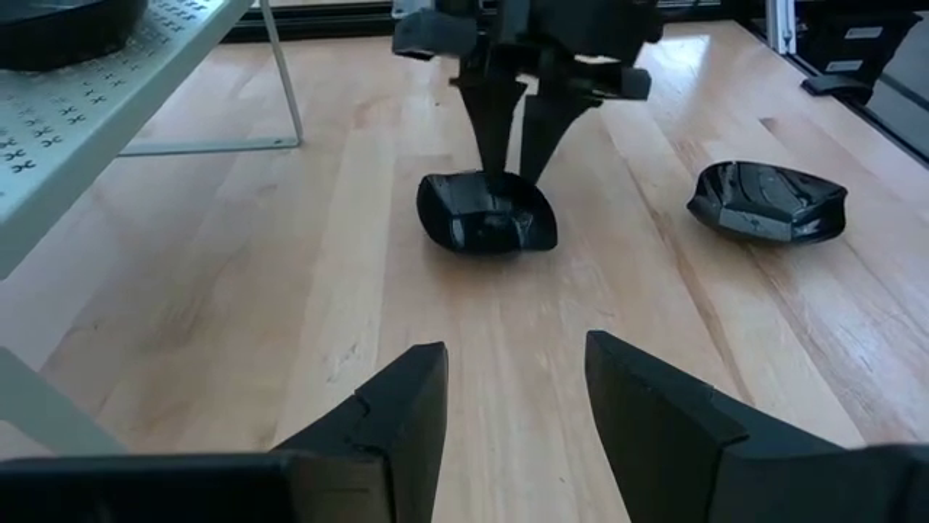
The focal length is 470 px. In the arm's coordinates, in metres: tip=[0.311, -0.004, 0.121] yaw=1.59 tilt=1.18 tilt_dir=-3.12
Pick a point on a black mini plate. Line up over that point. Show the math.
Black mini plate: pixel (485, 211)
Where the gripper would land: below the image
Offset right in the image: about -0.002 m
Offset up in the image: about 0.168 m
Image right, in the arm's axes = (cos(yaw), sin(yaw)) = (cos(1.59), sin(1.59)) = (-0.019, 1.000)
Image up, in the arm's axes = (-sin(yaw), cos(yaw)) = (-1.000, -0.019)
Move = offset right * image right + offset up * image up = -0.002 * (-0.019, 1.000) + 0.168 * (-1.000, -0.019) = (-0.168, -0.005) m
New position = tip + move = (0.311, -0.004) + (-0.168, -0.005) = (0.143, -0.009) m
Length of the move = sqrt((-0.168)^2 + (-0.005)^2) = 0.168 m
Lined up before the move (within 0.02 m)? 0.168 >= 0.02, so no
